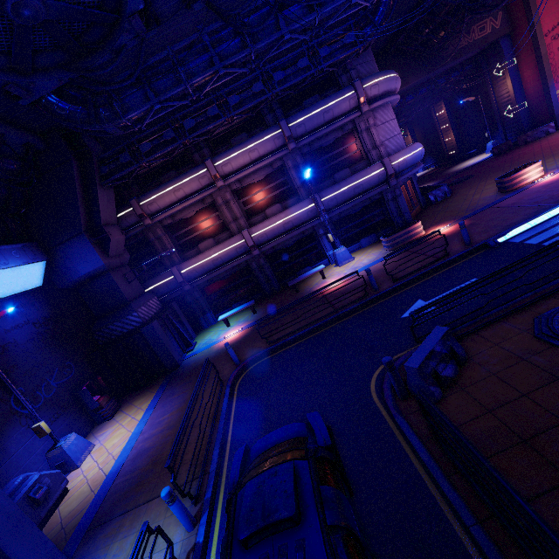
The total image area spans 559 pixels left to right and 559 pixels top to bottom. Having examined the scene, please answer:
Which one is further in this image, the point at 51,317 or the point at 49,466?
the point at 51,317

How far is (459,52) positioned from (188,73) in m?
26.8

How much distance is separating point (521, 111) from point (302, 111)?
23.7 m

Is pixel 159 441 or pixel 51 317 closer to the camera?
pixel 159 441

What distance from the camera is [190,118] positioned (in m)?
14.1

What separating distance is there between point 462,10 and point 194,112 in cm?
1933

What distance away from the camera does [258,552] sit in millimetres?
3359

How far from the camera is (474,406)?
212 inches

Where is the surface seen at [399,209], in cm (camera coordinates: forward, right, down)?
(1888, 811, -475)

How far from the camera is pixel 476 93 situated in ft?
97.7

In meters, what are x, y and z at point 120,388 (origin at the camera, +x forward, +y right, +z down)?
(15.03, -8.57, 5.85)

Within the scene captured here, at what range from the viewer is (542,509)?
369 cm

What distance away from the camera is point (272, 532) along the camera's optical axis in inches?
136

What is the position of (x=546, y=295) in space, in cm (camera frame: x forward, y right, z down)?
(709, 677, 41)

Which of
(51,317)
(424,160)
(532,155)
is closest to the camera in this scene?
(51,317)

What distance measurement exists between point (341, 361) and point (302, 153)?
1371 centimetres

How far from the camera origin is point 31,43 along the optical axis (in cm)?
782

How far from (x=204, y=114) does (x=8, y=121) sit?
25.6 ft

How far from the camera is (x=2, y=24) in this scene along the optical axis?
6.95m

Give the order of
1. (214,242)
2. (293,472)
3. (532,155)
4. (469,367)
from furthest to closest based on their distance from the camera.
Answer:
1. (532,155)
2. (214,242)
3. (469,367)
4. (293,472)

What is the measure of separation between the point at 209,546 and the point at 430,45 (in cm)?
3234

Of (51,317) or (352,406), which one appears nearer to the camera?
(352,406)

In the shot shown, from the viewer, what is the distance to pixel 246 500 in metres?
3.94
